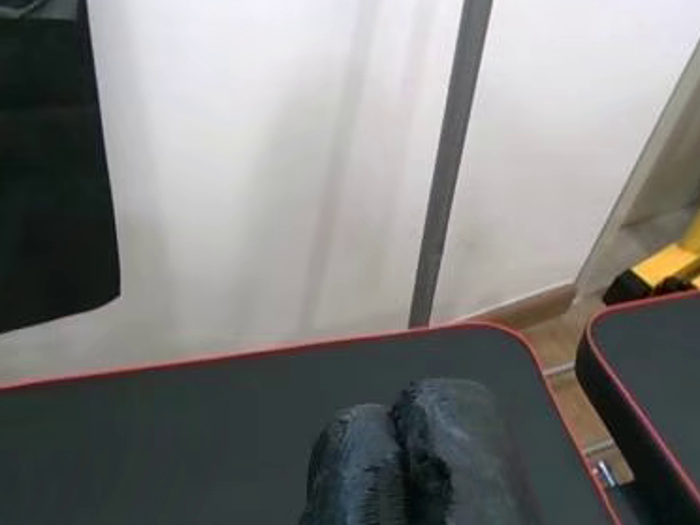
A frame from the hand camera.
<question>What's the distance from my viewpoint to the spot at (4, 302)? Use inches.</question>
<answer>22.3</answer>
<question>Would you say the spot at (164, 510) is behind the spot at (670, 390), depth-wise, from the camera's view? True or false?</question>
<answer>false</answer>
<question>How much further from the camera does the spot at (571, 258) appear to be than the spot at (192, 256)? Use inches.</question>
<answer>13.7</answer>
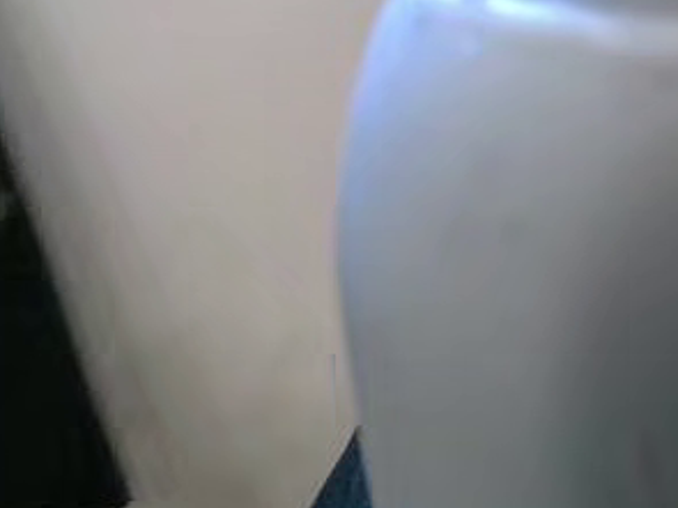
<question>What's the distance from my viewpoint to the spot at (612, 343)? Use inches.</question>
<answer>3.2</answer>
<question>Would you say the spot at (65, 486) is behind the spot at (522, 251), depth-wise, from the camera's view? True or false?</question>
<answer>true</answer>
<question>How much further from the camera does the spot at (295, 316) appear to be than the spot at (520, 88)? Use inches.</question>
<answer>19.4</answer>
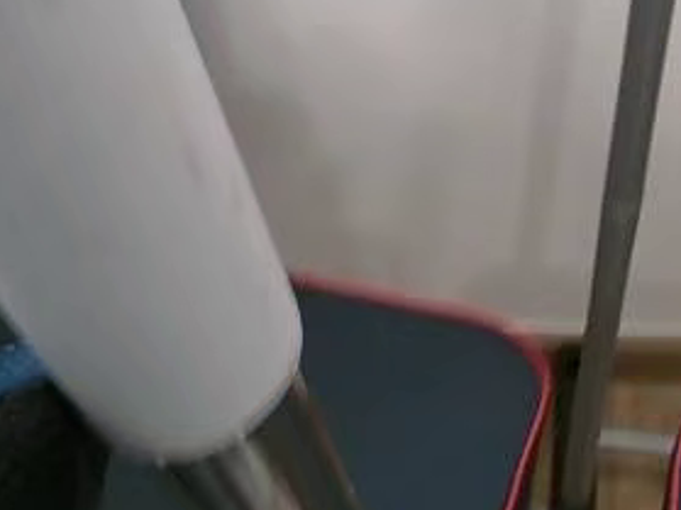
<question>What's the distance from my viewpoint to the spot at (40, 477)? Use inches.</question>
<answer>3.1</answer>
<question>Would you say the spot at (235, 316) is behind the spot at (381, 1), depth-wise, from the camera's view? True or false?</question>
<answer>false</answer>
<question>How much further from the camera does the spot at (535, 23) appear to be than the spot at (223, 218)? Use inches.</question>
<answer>21.7</answer>
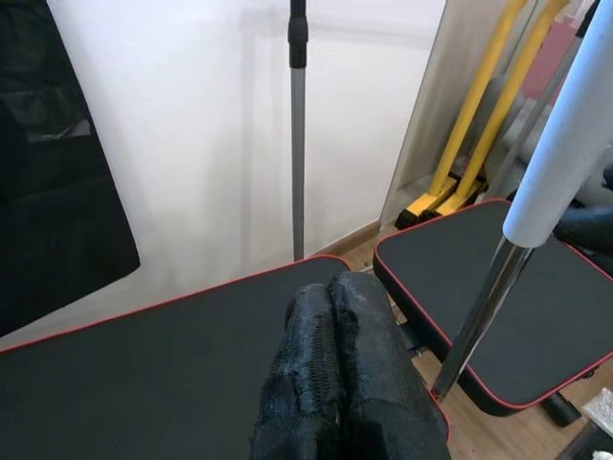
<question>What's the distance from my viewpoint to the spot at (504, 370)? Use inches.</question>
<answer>18.2</answer>
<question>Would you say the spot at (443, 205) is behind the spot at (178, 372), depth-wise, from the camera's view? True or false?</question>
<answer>true</answer>
